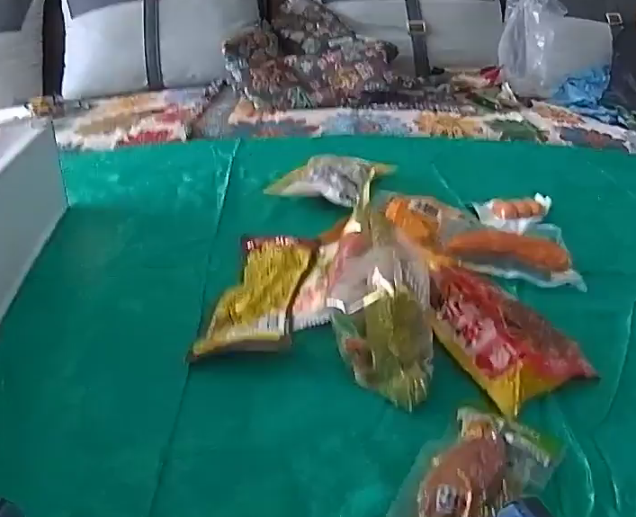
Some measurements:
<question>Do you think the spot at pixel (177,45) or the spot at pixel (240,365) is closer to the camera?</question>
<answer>the spot at pixel (240,365)</answer>
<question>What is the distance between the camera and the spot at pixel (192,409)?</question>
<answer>0.312 m</answer>
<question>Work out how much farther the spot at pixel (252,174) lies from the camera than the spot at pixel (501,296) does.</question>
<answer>0.225 m</answer>
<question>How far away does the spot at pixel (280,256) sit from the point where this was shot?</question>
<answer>0.439 m</answer>
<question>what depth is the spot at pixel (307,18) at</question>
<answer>1.361 m</answer>
